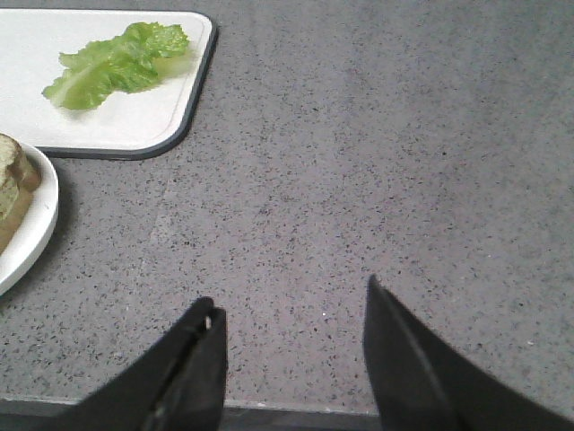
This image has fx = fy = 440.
From the current fingertip position, the lettuce is reached by moving 6.7 in left, 1.9 in up and 14.5 in forward.
Distance from the fingertips to the slice: 12.2 in.
The gripper's remaining advance to be level with the plate seen at (27, 246) is 7.7 in.
Centering the tool tip on the plate seen at (27, 246) calls for a sideways translation of 7.6 in left.
